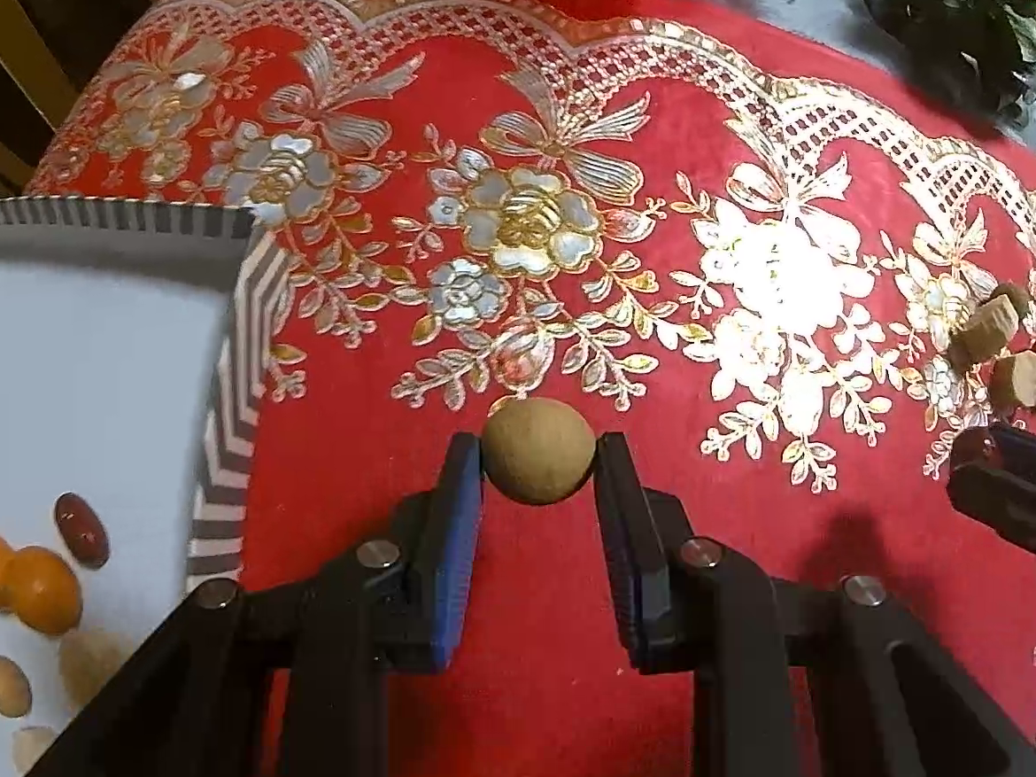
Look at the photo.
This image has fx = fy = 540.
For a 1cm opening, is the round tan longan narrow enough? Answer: No
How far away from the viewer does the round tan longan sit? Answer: It's roughly 11.0cm from the lens.
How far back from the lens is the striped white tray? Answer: 14.0cm.
